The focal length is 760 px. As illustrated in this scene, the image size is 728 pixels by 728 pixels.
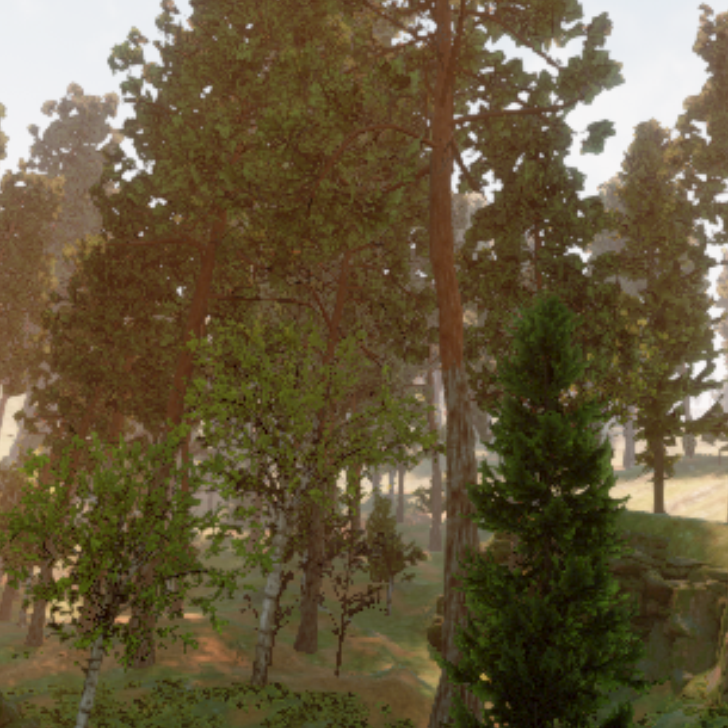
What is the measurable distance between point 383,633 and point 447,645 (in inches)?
759

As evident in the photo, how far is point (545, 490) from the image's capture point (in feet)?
63.6

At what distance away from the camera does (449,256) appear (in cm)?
3354

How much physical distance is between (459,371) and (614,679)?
15586 millimetres

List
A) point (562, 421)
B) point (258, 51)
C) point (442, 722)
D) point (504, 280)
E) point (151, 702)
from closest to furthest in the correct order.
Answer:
point (562, 421)
point (442, 722)
point (151, 702)
point (258, 51)
point (504, 280)

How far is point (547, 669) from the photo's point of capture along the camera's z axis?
16.4m

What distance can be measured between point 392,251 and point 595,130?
583 inches

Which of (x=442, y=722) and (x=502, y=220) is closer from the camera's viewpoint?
(x=442, y=722)

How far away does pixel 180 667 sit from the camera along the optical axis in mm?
38503

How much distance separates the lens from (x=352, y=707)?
35.2 m

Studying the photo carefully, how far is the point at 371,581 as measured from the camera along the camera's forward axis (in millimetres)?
61984

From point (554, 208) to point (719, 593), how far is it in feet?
64.0

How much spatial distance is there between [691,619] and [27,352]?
42.0m

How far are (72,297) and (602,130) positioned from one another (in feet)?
96.1

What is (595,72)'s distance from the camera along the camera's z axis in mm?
34629

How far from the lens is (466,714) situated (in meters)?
20.8

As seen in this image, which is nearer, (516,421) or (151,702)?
(516,421)

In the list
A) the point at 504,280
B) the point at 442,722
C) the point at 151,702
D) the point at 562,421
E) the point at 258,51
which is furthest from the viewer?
the point at 504,280

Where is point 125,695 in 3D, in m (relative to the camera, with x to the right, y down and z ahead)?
(-10.09, 13.62, 34.90)

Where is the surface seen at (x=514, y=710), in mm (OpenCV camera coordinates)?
(3102, 6892, 16973)

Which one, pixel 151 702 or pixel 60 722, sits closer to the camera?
pixel 60 722

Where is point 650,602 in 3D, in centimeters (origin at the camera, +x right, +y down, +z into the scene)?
(1333, 1065, 3759)

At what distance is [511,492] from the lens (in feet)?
63.4
